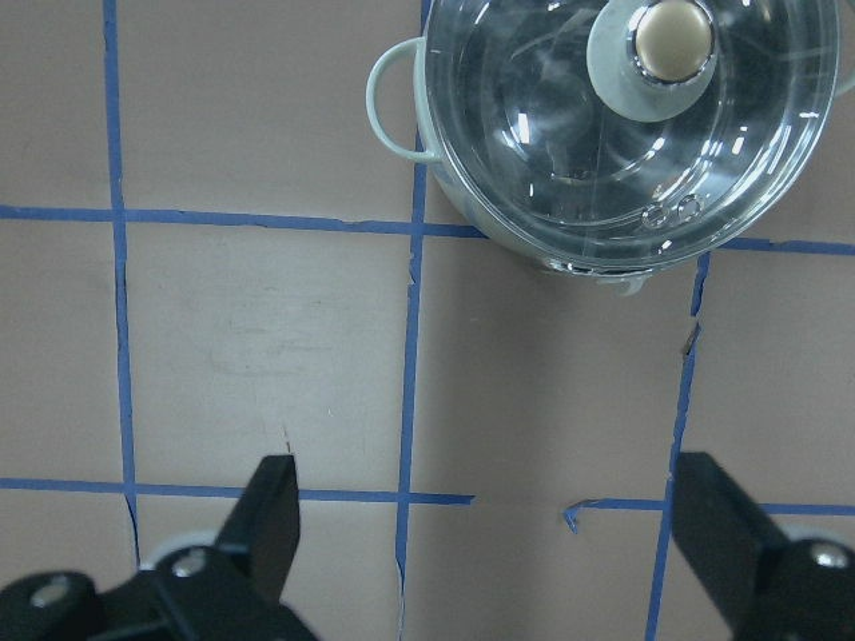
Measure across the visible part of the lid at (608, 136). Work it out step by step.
Real span ≈ 22.5 cm
Edges: (438, 136), (816, 136)
Span in pixels = 816 - 438 = 378 px
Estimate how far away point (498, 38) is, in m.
0.40
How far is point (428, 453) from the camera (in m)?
0.55
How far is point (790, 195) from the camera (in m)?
0.51
